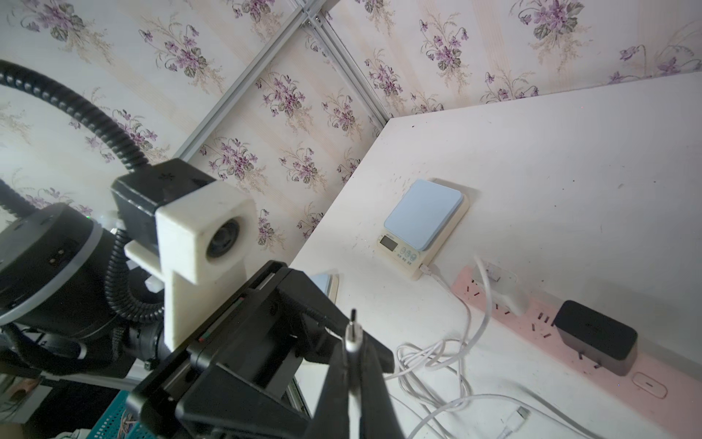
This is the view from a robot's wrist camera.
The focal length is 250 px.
Q1. Let's figure out how wide the scale at x=425, y=217 is.
A1. 6.6 inches

Q2. i need the depth for the scale at x=425, y=217
A2. 18.1 inches

